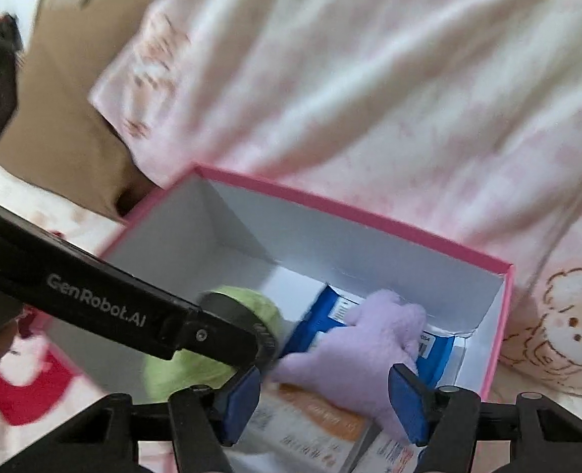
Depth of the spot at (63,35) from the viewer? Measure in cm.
48.6 centimetres
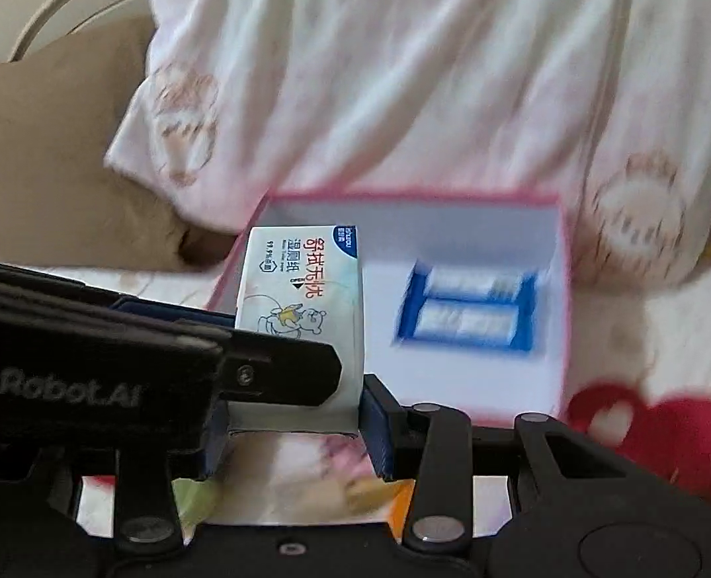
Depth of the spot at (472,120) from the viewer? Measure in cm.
42.9 centimetres
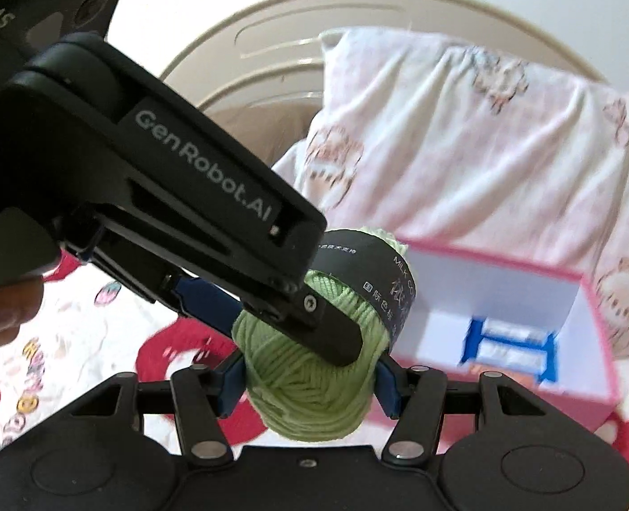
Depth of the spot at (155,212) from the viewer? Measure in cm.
6.7 centimetres
